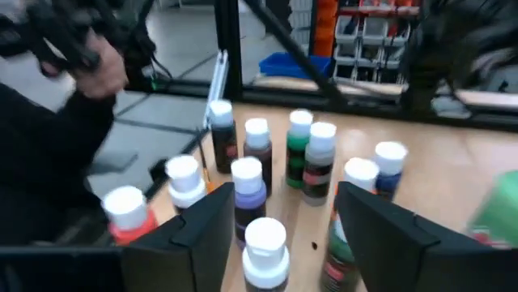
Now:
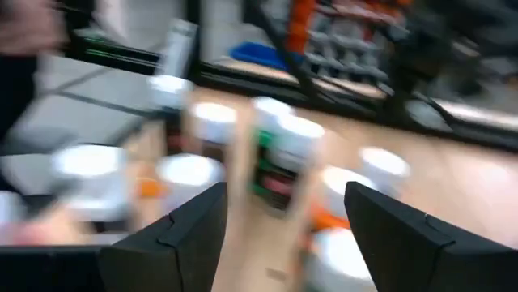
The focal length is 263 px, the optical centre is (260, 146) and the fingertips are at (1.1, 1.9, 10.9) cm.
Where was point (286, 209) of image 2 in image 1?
[319, 196]
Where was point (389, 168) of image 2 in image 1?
[395, 157]
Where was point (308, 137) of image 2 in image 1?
[329, 139]
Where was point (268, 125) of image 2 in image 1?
[298, 132]
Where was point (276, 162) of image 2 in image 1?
[309, 160]
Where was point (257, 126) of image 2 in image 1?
[289, 133]
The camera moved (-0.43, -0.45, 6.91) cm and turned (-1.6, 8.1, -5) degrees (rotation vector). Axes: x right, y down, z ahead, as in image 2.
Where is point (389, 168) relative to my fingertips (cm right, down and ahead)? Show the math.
Same point in image 1: (395, 157)
Lens distortion: small
Without the rotation = (395, 157) rotated by (1.6, -8.1, 5) degrees = (350, 159)
Disparity in x = 350 - 389 = -39 px
Pixels from centre = 350 - 260 = 90 px
Depth = (focal length * move right - pixels from centre * move ahead) / disparity = (263 * (-0.43) - 90 * 6.91) / (-39) = (-113.09 - 621.9) / (-39) = -734.99 / (-39) = 18.8 cm
Right of the camera = (x - centre x) * depth / focal length = (389 - 260) * 18.8 / 263 = 9.2 cm
Down from the camera = (y - centre y) * depth / focal length = (168 - 146) * 18.8 / 263 = 1.6 cm
From the fingertips = (right, down, depth) - fingertips = (9.2, 1.6, 18.8) - (1.1, 1.9, 10.9) = (8.1, -0.3, 7.9) cm
Would the fingertips close on that exact spot? no
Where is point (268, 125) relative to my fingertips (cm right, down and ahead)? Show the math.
Same point in image 1: (298, 132)
Lens distortion: small
Without the rotation = (298, 132) rotated by (1.6, -8.1, 5) degrees = (262, 127)
Disparity in x = 262 - 268 = -6 px, too small to triangulate
Depth by eye ~ 23.6 cm
Right of the camera = (x - centre x) * depth / focal length = (268 - 260) * 23.6 / 263 = 0.7 cm
Down from the camera = (y - centre y) * depth / focal length = (125 - 146) * 23.6 / 263 = -1.9 cm
From the fingertips = (right, down, depth) - fingertips = (0.7, -1.9, 23.6) - (1.1, 1.9, 10.9) = (-0.4, -3.8, 12.7) cm
Would the fingertips close on that exact spot? no
